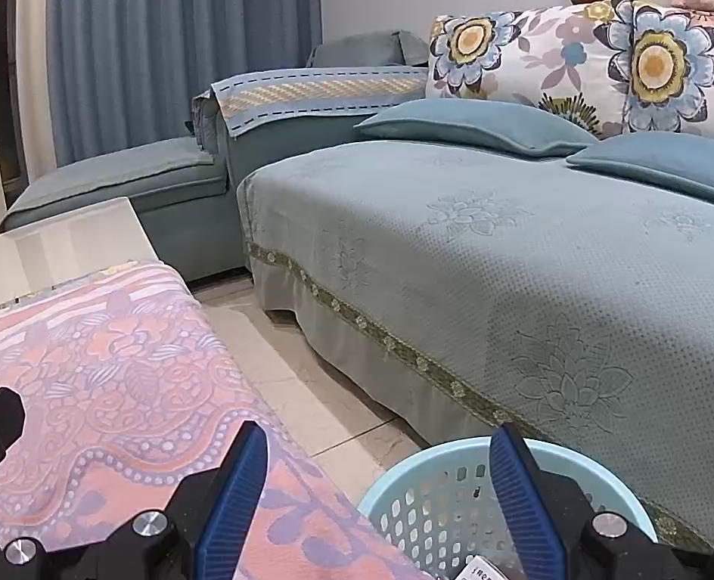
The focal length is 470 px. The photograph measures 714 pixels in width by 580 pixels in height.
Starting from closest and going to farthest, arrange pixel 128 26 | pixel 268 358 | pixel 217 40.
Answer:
pixel 268 358 → pixel 128 26 → pixel 217 40

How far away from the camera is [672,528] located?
358 millimetres

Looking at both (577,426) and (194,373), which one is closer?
(194,373)

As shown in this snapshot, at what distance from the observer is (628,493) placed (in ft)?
1.165

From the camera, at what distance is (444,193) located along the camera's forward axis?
688 mm

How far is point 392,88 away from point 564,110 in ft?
1.933

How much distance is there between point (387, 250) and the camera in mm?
687

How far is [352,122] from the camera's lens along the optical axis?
1292 mm

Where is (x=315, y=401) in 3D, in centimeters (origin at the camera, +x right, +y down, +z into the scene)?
(-8.6, 22.8, 94.1)

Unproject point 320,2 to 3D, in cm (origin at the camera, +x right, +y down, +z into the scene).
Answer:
(-23.1, -166.4, 232.5)

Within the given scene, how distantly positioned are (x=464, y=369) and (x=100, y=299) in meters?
0.460

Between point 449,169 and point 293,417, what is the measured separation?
1.845 feet

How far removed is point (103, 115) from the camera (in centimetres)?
198.4

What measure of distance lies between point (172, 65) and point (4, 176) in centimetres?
105.7

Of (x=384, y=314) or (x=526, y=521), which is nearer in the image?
(x=526, y=521)

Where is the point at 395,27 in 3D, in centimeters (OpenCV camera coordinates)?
(15.6, -118.9, 186.6)

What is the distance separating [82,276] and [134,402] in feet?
1.245

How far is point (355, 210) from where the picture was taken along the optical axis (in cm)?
75.2

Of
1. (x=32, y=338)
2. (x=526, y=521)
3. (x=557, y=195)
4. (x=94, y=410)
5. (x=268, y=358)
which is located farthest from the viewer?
(x=268, y=358)

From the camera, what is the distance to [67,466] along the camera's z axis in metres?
0.236

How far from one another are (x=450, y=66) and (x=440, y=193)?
0.761m

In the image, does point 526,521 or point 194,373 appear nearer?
point 526,521

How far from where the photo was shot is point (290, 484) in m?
0.228
